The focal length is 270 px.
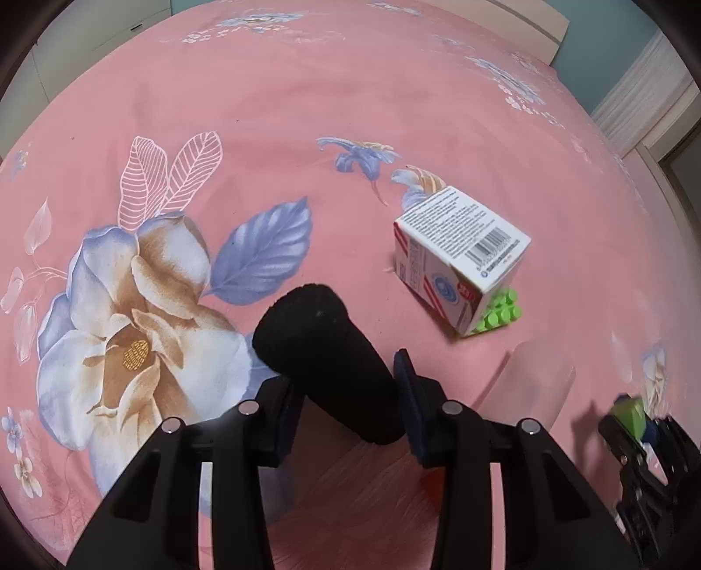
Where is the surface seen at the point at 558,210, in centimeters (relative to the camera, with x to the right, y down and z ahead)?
(23.2, -9.2, 22.9)

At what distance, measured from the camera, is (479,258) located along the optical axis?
0.10 m

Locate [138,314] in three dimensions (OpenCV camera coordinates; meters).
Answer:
(-0.122, 0.013, 0.116)

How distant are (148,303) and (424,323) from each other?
15.9 centimetres

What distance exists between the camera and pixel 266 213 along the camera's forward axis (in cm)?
15.0

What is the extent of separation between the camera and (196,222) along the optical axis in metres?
0.14

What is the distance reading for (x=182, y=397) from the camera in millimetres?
106

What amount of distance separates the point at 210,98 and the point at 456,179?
243mm

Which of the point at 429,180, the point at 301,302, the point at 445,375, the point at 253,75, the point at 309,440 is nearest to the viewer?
the point at 301,302

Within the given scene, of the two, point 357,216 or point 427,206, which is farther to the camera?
point 357,216

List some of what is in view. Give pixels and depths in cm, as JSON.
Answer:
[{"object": "barcode", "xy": [488, 247], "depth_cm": 10.5}]

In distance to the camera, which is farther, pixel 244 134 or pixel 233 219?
pixel 244 134

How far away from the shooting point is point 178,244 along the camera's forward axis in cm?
13.3

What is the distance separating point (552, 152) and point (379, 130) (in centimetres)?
30.6

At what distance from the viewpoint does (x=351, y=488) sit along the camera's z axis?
10.8 centimetres

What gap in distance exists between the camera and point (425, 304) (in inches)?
6.01

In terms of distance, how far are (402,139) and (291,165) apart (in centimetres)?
10.0

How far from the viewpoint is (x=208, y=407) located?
4.24 inches
